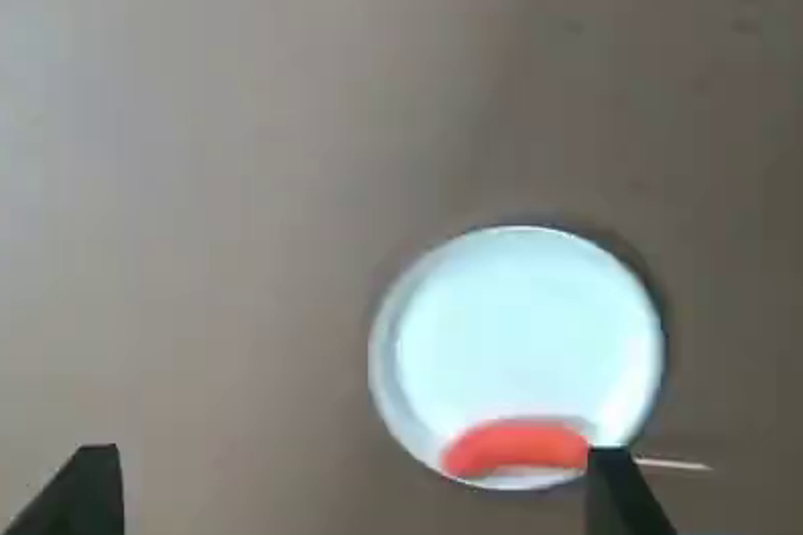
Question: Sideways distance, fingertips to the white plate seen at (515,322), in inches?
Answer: 3.2 in right.

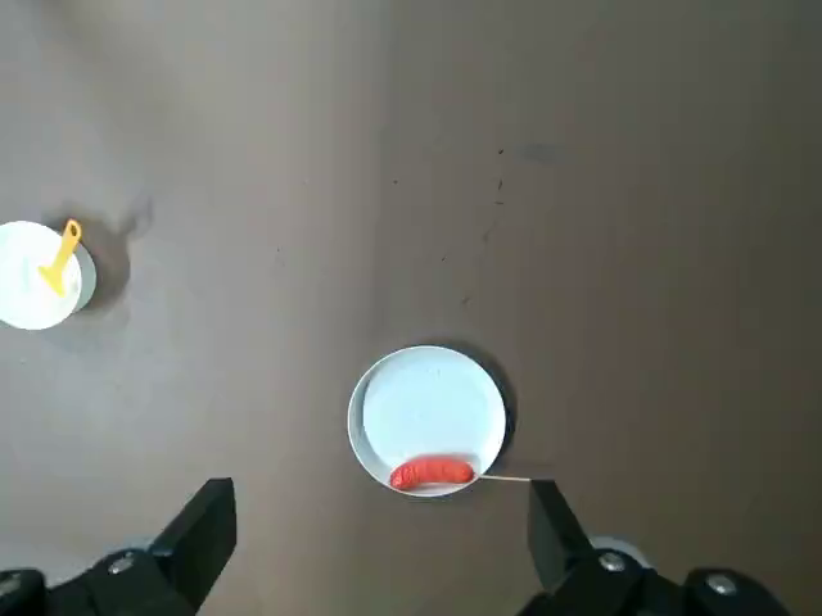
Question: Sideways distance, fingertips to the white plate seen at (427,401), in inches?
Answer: 0.9 in right.

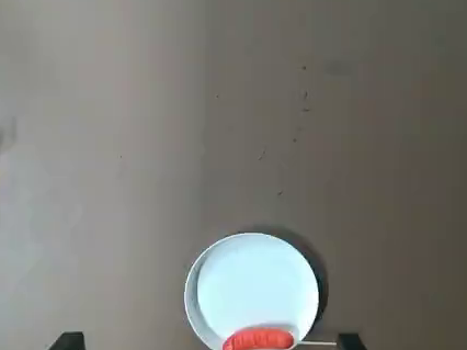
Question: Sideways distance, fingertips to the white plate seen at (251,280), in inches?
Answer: 1.1 in right.

